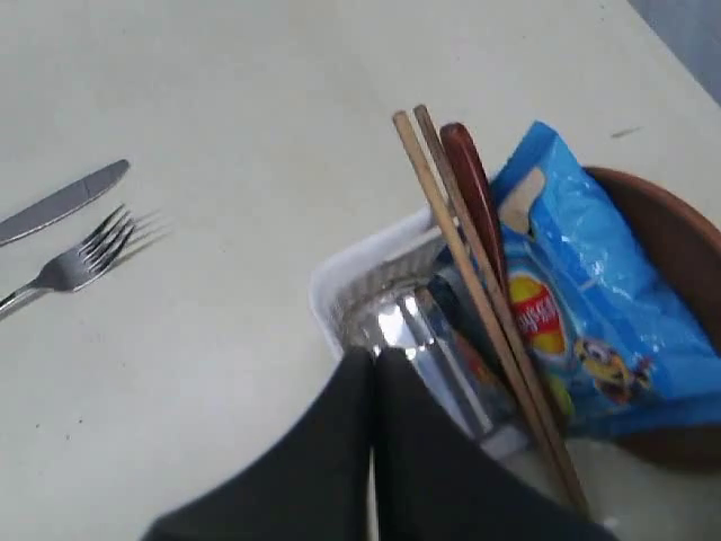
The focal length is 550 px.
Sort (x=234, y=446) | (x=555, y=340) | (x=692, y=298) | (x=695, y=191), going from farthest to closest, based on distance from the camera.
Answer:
(x=695, y=191)
(x=234, y=446)
(x=555, y=340)
(x=692, y=298)

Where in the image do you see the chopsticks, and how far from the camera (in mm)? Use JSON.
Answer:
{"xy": [473, 282], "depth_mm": 257}

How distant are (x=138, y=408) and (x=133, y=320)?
51 mm

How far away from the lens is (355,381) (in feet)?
0.32

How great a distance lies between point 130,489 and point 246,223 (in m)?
0.16

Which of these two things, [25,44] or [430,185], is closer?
[430,185]

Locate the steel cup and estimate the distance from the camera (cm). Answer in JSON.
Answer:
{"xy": [416, 331], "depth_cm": 26.5}

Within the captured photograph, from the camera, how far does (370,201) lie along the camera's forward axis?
356 millimetres

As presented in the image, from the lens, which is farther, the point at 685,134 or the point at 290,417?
the point at 685,134

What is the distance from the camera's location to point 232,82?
1.248 feet

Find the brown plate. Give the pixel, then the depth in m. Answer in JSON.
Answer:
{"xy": [676, 237], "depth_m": 0.214}

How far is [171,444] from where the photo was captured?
30.9cm

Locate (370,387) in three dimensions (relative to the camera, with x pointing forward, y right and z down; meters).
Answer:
(0.097, 0.002, 0.024)

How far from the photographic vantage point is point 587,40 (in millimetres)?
395

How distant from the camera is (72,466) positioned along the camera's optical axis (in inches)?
12.01

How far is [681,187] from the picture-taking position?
363mm

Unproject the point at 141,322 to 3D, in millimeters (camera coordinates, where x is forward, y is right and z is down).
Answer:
(330, -129, 44)

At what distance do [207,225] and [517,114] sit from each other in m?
0.22

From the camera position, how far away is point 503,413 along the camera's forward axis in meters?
0.27

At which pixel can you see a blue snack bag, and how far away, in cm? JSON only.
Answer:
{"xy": [597, 303], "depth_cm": 22.3}

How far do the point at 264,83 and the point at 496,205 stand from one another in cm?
20.0
